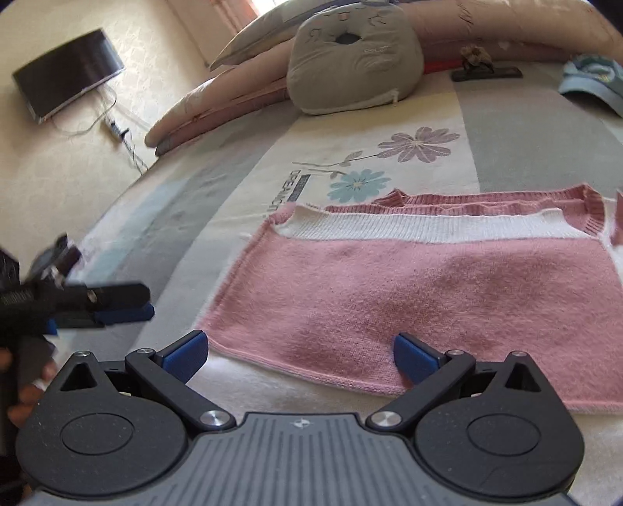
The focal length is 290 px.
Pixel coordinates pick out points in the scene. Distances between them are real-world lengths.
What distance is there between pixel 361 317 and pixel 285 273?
90mm

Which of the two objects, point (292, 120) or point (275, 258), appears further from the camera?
point (292, 120)

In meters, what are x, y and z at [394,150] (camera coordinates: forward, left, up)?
(0.337, -0.118, 0.150)

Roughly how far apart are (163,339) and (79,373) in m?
0.219

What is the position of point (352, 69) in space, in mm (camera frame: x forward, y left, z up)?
(459, -99, 381)

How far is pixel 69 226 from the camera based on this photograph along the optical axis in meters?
1.249

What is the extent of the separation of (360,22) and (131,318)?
68.8 centimetres

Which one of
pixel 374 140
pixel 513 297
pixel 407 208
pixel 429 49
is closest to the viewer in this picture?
pixel 513 297

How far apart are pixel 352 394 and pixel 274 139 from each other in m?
0.524

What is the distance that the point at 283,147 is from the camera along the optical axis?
0.488m

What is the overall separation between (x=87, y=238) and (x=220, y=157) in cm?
63.6

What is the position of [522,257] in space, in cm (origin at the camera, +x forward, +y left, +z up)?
(13.9, -13.4, 0.6)

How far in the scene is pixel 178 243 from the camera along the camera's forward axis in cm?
40.3

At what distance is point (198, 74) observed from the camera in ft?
6.542

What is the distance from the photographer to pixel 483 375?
0.076m

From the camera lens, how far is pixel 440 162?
0.922 ft

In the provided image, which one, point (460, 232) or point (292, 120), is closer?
point (460, 232)

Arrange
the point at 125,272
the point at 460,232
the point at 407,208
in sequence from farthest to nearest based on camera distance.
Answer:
the point at 125,272 → the point at 407,208 → the point at 460,232

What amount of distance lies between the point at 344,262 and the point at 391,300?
0.185 ft

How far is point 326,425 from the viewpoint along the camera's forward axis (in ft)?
0.183

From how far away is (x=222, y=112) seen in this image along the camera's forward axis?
907 millimetres

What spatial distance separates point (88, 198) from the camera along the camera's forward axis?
134.6cm

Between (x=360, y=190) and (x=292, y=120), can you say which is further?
(x=292, y=120)
